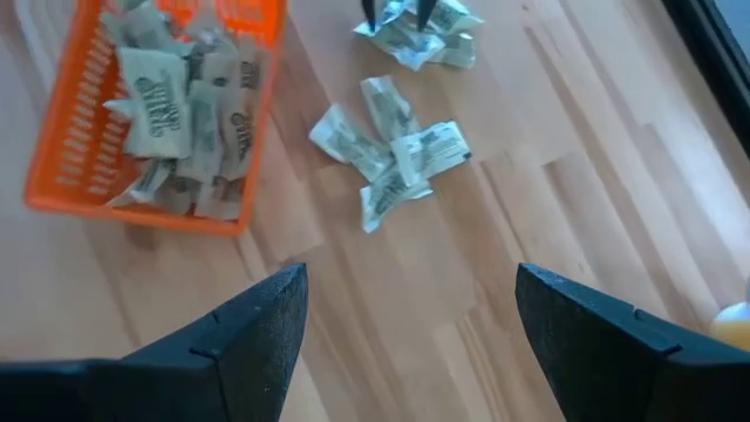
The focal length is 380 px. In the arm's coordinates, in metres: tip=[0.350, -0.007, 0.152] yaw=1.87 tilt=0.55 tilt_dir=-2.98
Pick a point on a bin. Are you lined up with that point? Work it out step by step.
Bin: at (70, 140)
Spot straight below the gripper: (377, 281)
Offset right in the image ≈ -0.181 m
Offset up in the image ≈ 0.078 m
Image right, in the arm's axes = (cos(yaw), sin(yaw)) = (cos(1.87), sin(1.87)) = (-0.295, 0.956)
Image up, in the arm's axes = (-sin(yaw), cos(yaw)) = (-0.956, -0.295)
Move = offset right · image right + offset up · image up = -0.181 · (-0.295, 0.956) + 0.078 · (-0.956, -0.295) = (-0.021, -0.196) m
New position = tip + move = (0.350, -0.007) + (-0.021, -0.196) = (0.329, -0.203) m
Distance to move = √((-0.021)² + (-0.196)²) = 0.197 m
Lined up (within 0.02 m)? 0.197 ≥ 0.02, so no
